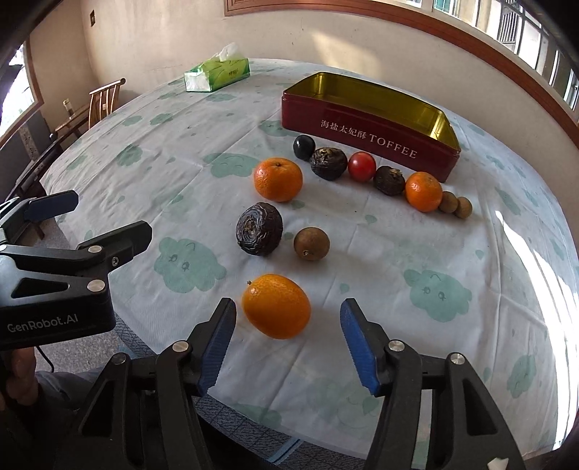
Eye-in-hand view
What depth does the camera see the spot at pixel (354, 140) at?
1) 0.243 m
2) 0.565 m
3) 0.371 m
1
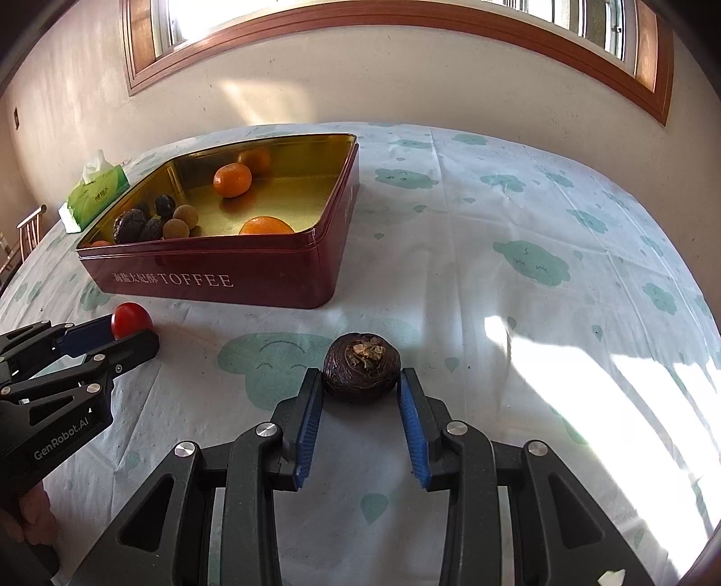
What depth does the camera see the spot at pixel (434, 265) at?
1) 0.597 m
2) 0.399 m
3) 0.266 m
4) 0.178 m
4
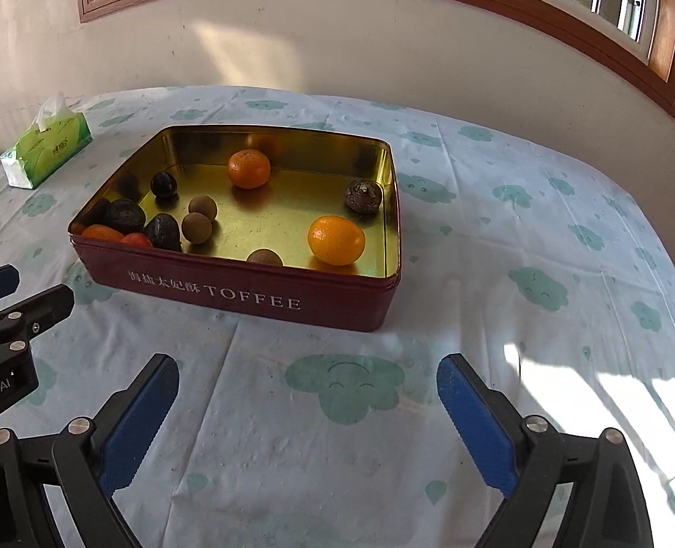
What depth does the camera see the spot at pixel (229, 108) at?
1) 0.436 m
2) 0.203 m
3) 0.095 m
1
